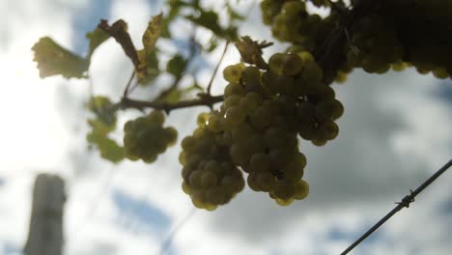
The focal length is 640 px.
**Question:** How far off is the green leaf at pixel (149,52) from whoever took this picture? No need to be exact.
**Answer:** 47cm

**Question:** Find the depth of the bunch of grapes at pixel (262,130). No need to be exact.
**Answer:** 37cm

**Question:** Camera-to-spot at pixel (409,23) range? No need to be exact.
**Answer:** 39cm

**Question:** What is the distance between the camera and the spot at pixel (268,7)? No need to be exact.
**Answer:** 46cm

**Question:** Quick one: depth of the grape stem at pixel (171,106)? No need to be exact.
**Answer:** 48cm

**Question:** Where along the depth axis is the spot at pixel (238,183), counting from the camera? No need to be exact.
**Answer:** 39cm

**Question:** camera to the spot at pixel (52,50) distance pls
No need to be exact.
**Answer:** 48cm

